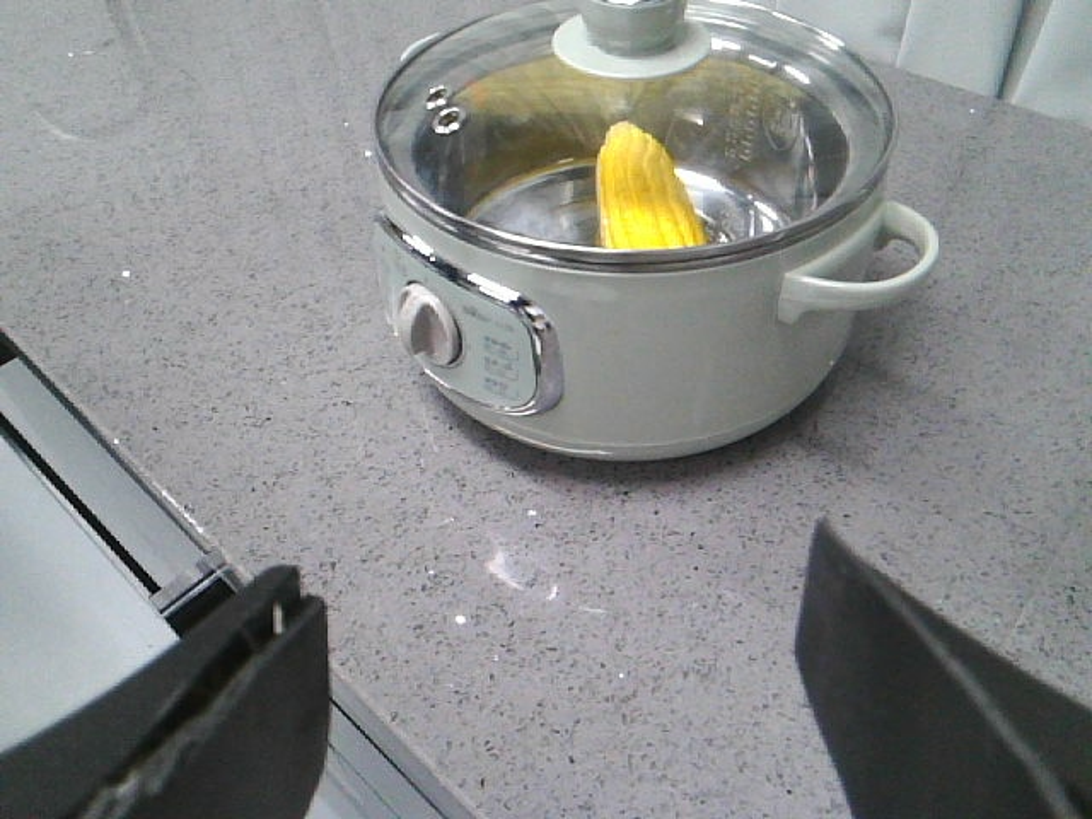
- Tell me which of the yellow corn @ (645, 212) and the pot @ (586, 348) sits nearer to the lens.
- The pot, I think.
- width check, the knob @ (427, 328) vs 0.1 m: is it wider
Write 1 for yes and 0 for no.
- 0
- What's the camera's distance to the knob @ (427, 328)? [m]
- Around 0.373 m.
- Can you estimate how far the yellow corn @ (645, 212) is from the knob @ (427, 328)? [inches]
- Somewhere around 4.9 in.
